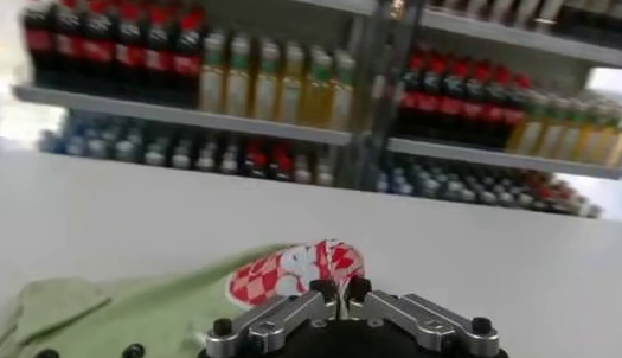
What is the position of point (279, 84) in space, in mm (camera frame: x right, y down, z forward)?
(-88, -258, 1087)

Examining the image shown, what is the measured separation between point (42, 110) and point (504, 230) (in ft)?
5.725

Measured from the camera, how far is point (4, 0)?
144.7 centimetres

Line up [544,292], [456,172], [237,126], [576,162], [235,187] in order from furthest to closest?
[456,172] > [576,162] > [237,126] > [235,187] > [544,292]

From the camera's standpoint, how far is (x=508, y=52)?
1.456 m

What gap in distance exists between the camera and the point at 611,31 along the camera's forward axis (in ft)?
3.838

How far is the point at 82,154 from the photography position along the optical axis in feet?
3.567

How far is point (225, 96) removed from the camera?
1.077 meters

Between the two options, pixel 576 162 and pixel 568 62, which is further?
pixel 568 62

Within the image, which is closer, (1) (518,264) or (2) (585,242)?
(1) (518,264)

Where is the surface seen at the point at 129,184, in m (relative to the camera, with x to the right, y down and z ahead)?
(-0.239, 0.007, 0.517)

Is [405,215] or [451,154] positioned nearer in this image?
[405,215]

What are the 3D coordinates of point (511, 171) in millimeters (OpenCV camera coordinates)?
(765, -29, 1480)

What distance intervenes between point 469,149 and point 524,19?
39.6cm

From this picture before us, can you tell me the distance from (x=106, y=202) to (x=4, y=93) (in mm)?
1537

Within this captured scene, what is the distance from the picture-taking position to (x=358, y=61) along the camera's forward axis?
1.113m

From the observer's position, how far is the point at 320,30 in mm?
1342

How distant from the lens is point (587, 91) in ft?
4.703

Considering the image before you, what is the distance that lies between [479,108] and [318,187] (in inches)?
30.81

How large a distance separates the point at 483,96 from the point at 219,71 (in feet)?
2.535

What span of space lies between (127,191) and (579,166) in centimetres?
134.9

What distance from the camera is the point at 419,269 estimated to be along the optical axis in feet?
1.516

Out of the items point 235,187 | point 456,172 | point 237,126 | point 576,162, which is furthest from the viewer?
point 456,172
